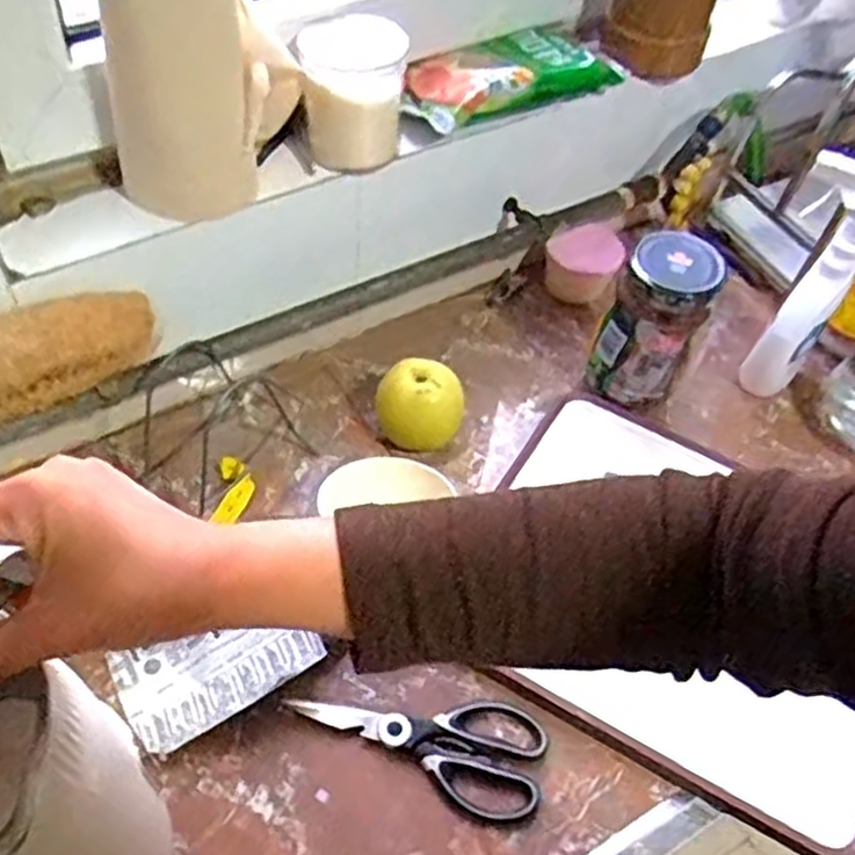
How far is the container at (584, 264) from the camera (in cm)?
86.3
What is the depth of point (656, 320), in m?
0.712
